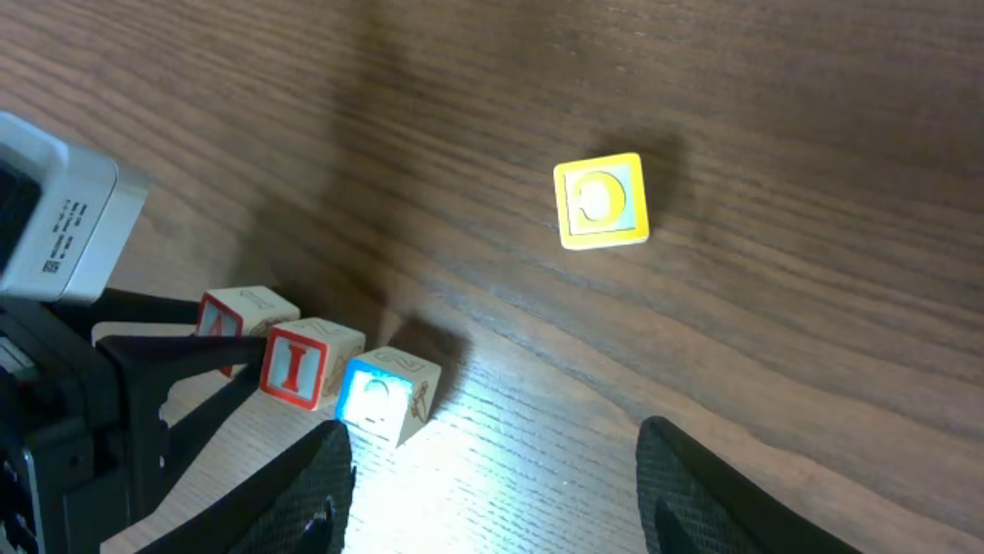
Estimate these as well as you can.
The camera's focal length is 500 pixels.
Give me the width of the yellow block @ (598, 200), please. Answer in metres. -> 0.029m
